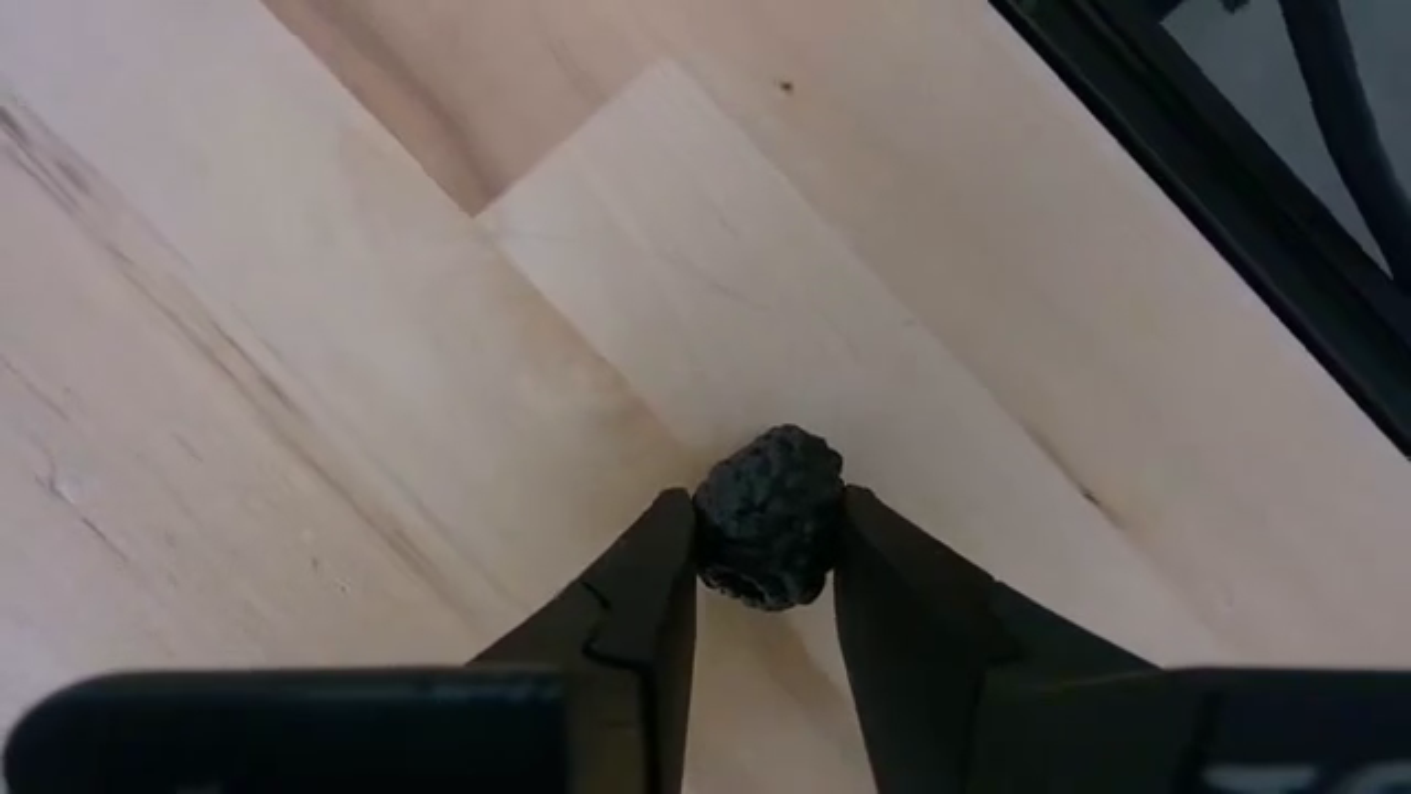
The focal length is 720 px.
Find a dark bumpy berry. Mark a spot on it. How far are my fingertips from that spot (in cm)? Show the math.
Where the fingertips would meet: pixel (776, 528), depth ≈ 11.0 cm
Dark bumpy berry: pixel (772, 488), depth ≈ 10.1 cm
Ahead = object depth − fingertip depth = 10.1 − 11.0 = -0.9 cm
Right of the fingertips ≈ -0.1 cm
Down from the fingertips ≈ -0.7 cm
Straight-line distance = √(ahead² + right² + down²) = √((-0.9)² + (-0.1)² + (-0.7)²) = 1.1 cm
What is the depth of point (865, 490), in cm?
10.5
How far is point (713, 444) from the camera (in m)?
0.116
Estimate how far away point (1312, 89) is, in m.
0.127
